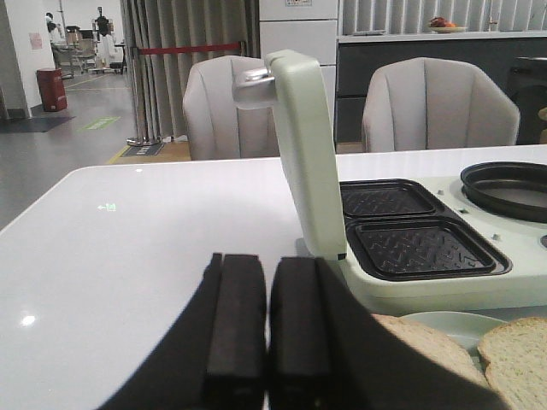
From this vantage point, how far off is the spot at pixel (26, 306)? No need to be exact. Answer: 17 in
From this vantage point, how far off is the spot at pixel (66, 364)? No need to be exact. Answer: 14 in
From this vantage point, how far off is the spot at pixel (276, 370)? No need to be exact. Answer: 3 in
